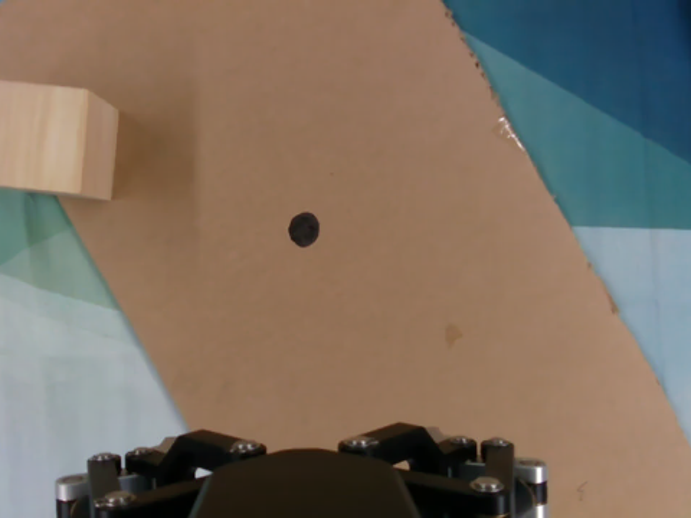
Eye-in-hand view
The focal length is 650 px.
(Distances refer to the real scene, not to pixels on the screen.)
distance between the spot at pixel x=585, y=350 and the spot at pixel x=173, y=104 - 31.7 cm.
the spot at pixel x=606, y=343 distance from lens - 44.5 cm.
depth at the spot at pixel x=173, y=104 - 42.4 cm.
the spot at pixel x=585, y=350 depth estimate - 44.3 cm.
